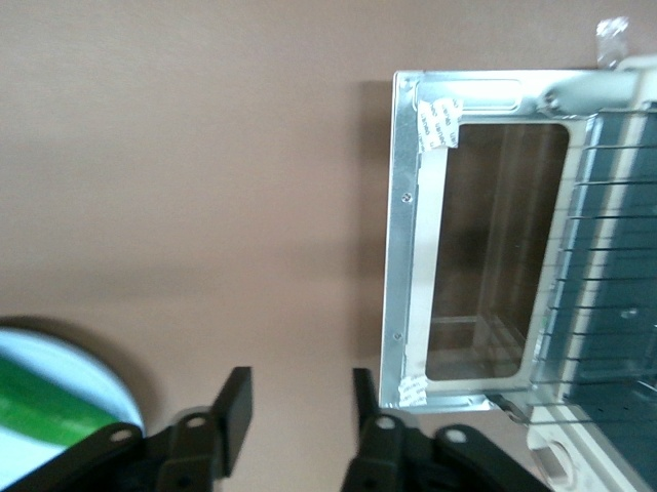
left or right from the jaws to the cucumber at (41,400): left
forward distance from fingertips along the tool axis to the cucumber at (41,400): 6.7 in
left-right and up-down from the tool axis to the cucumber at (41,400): 9.5 in left / 4.0 in down
